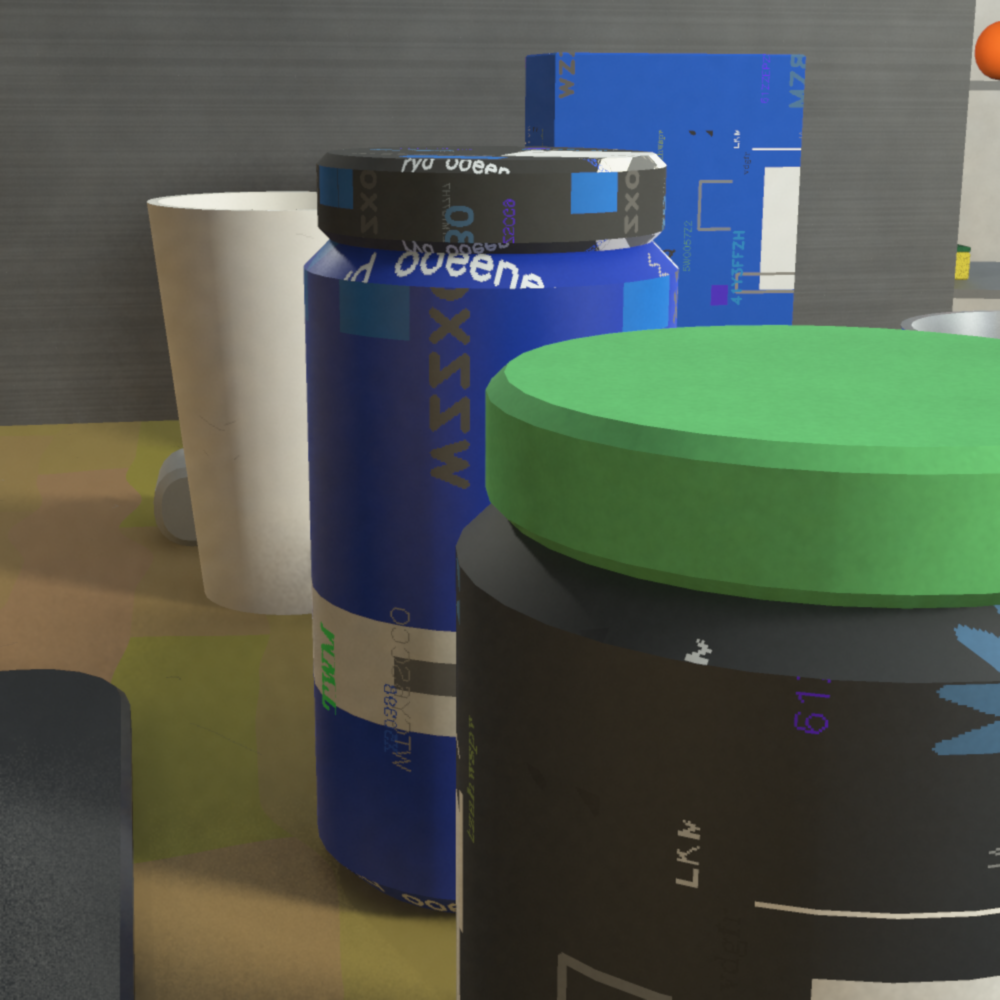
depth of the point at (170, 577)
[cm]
That's 49 cm.
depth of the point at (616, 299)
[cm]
That's 27 cm.
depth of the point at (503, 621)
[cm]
That's 16 cm.
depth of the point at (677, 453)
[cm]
That's 15 cm.
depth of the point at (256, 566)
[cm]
That's 45 cm.
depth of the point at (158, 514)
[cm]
That's 52 cm.
